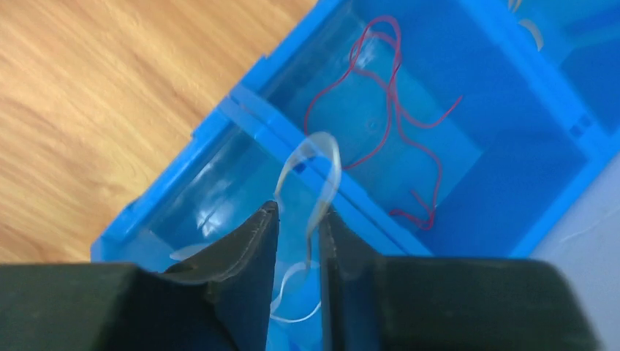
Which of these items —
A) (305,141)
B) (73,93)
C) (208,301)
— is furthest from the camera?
(73,93)

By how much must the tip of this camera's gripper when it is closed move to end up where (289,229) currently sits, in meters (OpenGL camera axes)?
(-0.011, -0.037, -0.159)

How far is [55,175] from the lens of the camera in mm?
271

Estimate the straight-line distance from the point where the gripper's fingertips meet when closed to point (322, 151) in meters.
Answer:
0.057

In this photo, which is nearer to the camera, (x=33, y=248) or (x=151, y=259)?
(x=151, y=259)

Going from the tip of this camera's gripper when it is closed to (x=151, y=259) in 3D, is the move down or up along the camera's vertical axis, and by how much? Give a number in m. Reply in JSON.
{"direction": "down", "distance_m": 0.051}

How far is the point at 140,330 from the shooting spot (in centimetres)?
3.8

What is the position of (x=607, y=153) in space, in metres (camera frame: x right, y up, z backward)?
(0.219, 0.015, -0.227)

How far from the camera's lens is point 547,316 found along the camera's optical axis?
0.030 meters

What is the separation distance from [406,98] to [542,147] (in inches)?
4.79

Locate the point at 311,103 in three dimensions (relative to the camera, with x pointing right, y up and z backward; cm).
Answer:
(0.5, 6.6, -29.7)

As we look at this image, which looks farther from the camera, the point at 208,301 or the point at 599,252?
the point at 599,252

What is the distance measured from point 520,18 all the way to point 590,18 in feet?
0.187

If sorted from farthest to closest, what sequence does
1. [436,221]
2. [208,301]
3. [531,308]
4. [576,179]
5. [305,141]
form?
[436,221] → [576,179] → [305,141] → [208,301] → [531,308]

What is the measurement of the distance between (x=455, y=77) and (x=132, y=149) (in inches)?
11.36

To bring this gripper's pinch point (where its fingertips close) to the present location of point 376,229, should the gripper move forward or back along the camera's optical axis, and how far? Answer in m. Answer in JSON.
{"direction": "forward", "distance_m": 0.055}

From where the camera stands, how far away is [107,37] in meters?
0.265

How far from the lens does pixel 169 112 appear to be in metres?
0.280

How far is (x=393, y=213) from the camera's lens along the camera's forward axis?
1.040 feet

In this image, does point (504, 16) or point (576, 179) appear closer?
point (504, 16)

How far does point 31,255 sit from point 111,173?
0.331 feet

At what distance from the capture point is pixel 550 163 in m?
0.249

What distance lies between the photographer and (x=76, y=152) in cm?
27.2

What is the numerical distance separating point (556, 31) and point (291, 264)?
36.7 cm

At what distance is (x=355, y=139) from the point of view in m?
0.306

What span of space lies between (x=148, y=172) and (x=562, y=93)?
33.3cm

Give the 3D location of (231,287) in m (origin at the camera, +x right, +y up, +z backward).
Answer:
(-0.016, -0.024, -0.067)
